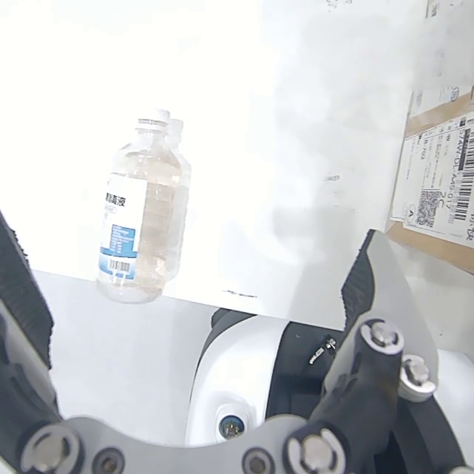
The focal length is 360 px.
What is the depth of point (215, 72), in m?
0.348
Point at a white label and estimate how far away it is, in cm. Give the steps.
Position in the image: (123, 192)
Endpoints: (114, 275), (128, 178)
Apparent size = sqrt((128 - 114)**2 + (275 - 178)**2) = 98 px
Physical size ~ 8.8 cm
Depth = focal length * physical size / apparent size = 360 * 8.8 / 98 = 32.3 cm
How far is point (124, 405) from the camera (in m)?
1.044
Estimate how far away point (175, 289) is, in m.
0.379
